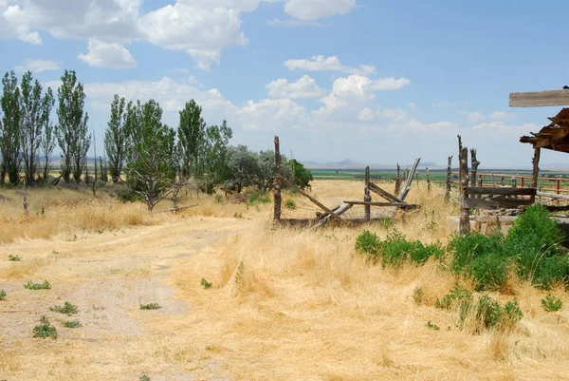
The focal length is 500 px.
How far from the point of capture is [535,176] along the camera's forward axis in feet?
43.4

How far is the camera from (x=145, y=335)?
6.34m

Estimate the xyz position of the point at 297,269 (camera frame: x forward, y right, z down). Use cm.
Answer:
(962, 25, 151)

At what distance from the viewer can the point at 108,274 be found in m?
10.2

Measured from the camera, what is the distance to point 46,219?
16.5m

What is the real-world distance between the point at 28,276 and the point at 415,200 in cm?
1512

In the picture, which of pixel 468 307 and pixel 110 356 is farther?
pixel 468 307

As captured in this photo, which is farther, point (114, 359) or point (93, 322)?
point (93, 322)

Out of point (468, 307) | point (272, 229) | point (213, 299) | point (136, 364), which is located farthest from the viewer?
point (272, 229)

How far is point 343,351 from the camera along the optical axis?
18.8 feet

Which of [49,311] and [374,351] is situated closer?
[374,351]

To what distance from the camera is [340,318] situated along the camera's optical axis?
7023 millimetres

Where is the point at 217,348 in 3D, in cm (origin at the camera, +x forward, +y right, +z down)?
(586, -78, 184)

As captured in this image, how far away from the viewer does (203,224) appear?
18891mm

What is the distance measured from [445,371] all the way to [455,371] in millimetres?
127

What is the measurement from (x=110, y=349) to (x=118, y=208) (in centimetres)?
1425

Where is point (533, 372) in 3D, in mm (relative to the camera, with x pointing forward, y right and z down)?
(5105, 2535, 1854)

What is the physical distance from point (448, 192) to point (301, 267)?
528 inches

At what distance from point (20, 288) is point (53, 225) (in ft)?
24.9

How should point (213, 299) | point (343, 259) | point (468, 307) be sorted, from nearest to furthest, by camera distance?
point (468, 307)
point (213, 299)
point (343, 259)

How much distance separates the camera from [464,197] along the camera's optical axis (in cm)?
1051

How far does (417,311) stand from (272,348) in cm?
243

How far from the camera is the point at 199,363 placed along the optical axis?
540 cm
